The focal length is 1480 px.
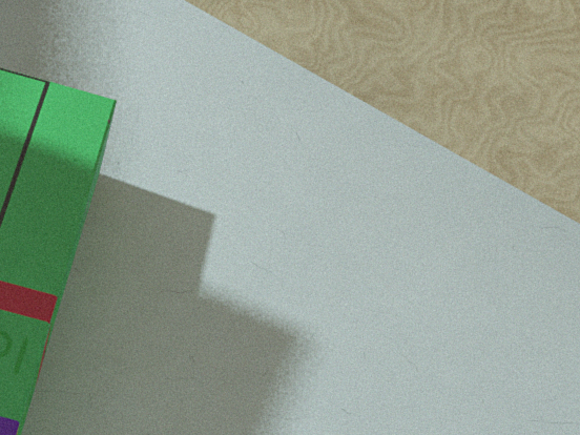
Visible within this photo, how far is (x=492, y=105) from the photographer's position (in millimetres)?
507

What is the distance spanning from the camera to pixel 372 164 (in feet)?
1.697

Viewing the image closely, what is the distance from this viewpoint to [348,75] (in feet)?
1.735

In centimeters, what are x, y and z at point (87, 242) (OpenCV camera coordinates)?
(-6.4, 0.8, 46.8)

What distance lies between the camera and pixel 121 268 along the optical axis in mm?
465

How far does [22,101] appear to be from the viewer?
0.446m

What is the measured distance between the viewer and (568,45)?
1.559 feet

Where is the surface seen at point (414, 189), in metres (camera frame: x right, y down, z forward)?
(0.043, -0.010, 0.515)

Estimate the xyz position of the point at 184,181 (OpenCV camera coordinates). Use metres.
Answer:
(-0.035, -0.012, 0.492)

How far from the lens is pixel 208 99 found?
51.6cm

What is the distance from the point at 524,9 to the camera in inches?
18.66

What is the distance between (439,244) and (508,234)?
0.027m

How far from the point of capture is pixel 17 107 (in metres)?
0.444
